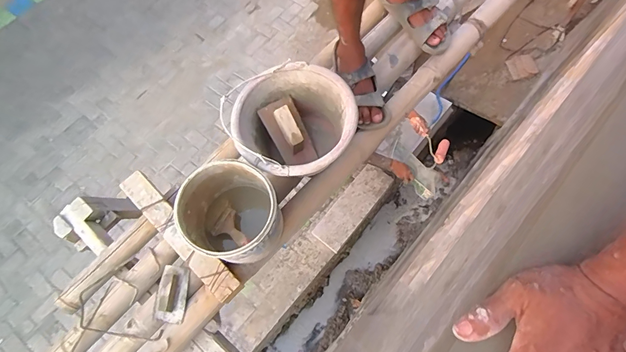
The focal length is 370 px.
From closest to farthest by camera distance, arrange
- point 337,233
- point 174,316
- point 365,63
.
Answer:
point 174,316 → point 365,63 → point 337,233

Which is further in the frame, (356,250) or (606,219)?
(356,250)

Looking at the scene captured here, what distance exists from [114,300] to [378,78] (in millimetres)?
796

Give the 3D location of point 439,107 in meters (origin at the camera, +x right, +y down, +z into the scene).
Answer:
(0.735, -0.401, 2.133)

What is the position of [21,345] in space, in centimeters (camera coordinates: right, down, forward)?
(-158.6, 92.0, 198.8)

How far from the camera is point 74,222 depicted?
0.910 m

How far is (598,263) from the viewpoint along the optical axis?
10.33 inches

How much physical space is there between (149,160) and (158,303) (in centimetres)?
185.7

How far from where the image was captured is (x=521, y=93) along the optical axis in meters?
2.280

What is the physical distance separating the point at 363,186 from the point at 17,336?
2.088 meters

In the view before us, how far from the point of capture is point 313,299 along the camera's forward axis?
2324 millimetres

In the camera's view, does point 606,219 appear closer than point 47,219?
Yes

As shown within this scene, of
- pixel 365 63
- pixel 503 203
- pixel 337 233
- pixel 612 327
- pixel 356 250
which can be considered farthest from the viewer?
pixel 356 250

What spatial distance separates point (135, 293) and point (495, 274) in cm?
74.2

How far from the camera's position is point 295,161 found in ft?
2.721

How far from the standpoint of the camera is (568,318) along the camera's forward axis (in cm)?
26.1

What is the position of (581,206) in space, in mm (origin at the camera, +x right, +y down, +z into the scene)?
(240, 27, 326)

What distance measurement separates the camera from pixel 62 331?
2041 mm

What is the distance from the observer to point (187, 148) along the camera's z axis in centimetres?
247.1

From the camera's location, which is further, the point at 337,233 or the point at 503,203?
the point at 337,233

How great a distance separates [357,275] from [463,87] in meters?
1.417

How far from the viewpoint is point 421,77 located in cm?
93.4

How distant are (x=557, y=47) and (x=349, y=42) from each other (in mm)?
2117
